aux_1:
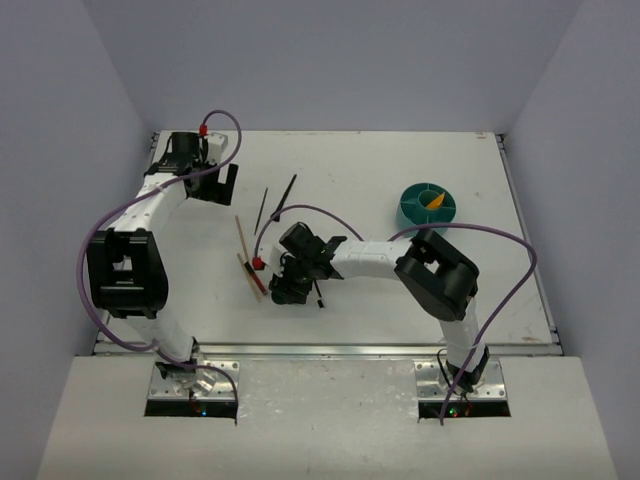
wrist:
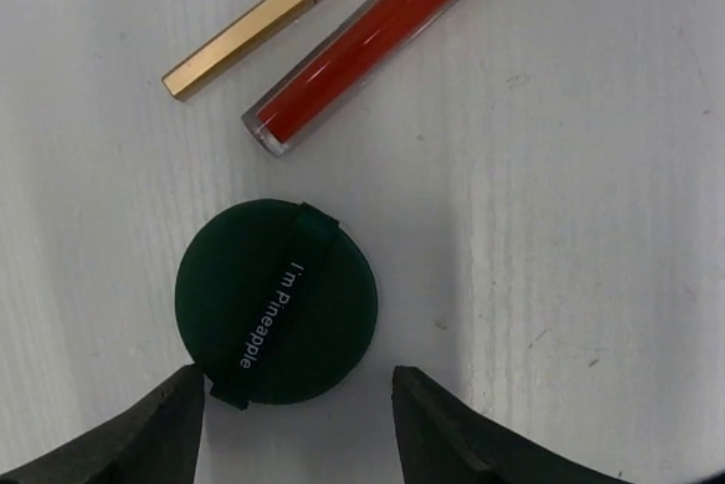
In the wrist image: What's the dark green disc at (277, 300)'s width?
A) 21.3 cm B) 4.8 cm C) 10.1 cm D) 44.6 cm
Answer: B
